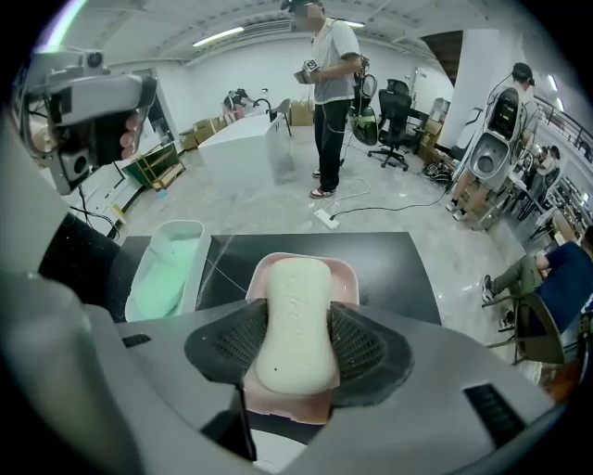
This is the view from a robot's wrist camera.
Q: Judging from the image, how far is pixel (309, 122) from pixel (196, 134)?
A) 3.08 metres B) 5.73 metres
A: A
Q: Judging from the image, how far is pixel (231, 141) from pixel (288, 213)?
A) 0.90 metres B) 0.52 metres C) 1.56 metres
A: A
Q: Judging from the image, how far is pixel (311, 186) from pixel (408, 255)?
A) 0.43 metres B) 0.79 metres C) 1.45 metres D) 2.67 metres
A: C
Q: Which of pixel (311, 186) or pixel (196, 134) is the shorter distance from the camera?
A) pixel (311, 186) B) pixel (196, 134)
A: A
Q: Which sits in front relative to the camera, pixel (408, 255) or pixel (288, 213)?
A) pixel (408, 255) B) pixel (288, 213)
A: A
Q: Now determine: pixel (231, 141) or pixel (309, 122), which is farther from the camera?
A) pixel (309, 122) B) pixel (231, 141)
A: A
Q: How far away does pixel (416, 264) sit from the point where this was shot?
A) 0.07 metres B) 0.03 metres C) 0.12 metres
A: C
